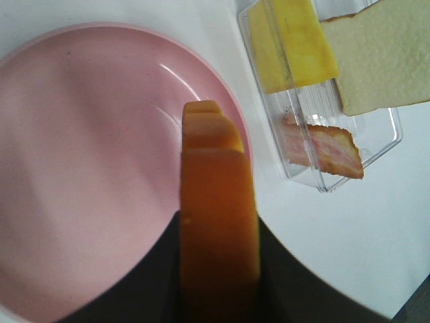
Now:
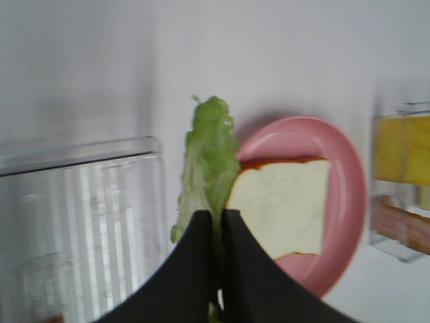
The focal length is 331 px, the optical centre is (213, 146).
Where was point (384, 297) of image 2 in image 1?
[330, 233]
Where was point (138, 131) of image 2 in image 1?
out of view
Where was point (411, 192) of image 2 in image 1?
[330, 96]
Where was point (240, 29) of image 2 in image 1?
out of view
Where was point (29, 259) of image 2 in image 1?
out of view
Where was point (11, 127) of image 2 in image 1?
out of view
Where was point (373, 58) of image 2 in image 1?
out of view
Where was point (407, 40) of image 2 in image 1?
out of view
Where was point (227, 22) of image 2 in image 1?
out of view
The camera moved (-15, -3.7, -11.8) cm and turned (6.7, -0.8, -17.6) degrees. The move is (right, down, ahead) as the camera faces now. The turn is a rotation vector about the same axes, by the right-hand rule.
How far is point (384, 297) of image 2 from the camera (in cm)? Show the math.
In image 1: (330, 233)
Lens distortion: small
Corrected for the turn = (330, 233) rotated by (-6.7, 0.8, 17.6) degrees = (301, 310)
Disparity in x = 301 - 384 = -83 px
Pixels from centre = 301 - 213 = 88 px
Depth = (focal length * move right - pixels from centre * move ahead) / disparity = (331 * (-15) - 88 * (-11.8)) / (-83) = (-4965 - (-1038.4)) / (-83) = -3926.6 / (-83) = 47.3 cm
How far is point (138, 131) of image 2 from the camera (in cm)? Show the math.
In image 1: out of view, so can't triangulate
Depth by eye: about 29.0 cm
